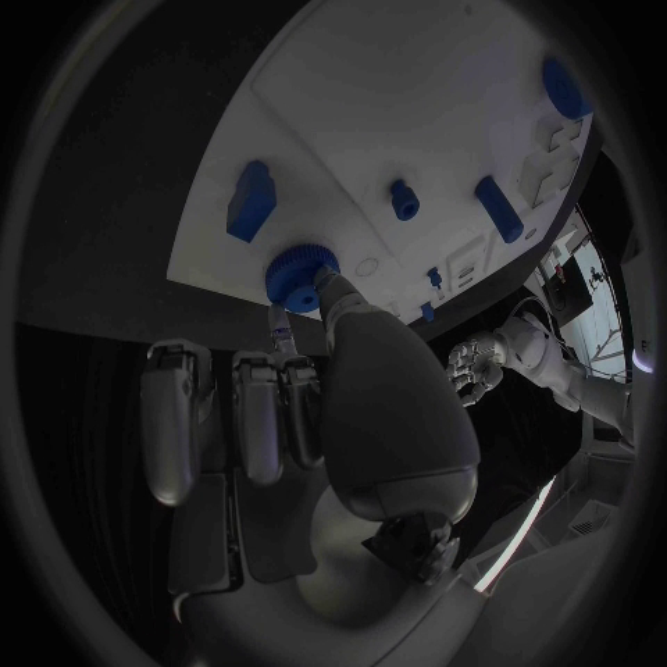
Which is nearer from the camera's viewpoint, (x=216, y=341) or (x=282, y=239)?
(x=282, y=239)

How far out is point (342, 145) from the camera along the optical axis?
6.1 centimetres

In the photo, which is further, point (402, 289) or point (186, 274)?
point (402, 289)

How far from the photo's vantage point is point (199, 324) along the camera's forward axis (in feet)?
0.534

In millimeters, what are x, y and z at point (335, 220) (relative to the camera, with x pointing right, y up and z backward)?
(4, 58, -111)

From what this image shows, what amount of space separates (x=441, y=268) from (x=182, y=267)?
0.858ft

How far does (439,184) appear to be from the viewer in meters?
0.086

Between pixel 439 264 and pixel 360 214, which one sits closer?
pixel 360 214

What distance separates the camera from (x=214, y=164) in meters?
0.061

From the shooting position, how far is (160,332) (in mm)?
150

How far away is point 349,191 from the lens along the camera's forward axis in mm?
83

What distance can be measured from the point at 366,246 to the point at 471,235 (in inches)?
5.14

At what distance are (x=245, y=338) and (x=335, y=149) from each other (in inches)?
7.79

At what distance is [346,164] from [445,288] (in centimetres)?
26.2

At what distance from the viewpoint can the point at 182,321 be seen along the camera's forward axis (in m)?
0.150

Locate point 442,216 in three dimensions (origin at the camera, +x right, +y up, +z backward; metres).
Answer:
(0.081, 0.067, -0.110)

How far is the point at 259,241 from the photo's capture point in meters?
0.106

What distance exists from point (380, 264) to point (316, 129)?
0.124 meters

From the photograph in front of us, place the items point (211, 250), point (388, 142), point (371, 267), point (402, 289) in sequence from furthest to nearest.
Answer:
1. point (402, 289)
2. point (371, 267)
3. point (211, 250)
4. point (388, 142)

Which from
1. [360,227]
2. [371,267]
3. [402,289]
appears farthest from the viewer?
[402,289]

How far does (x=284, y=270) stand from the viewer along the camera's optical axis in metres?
0.121

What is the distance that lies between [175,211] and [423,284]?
0.259m

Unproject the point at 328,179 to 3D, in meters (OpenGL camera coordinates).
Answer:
(0.000, 0.065, -0.086)
